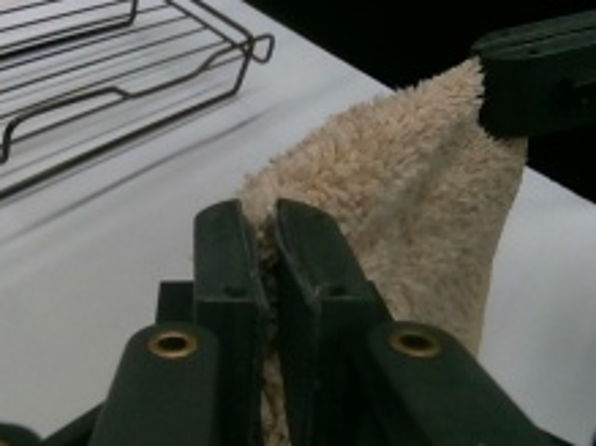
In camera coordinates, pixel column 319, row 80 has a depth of 0.454 metres.
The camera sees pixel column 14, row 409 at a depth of 0.203 metres.
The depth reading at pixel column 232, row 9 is 0.499 metres.
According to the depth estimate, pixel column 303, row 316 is 0.083 metres from the camera.
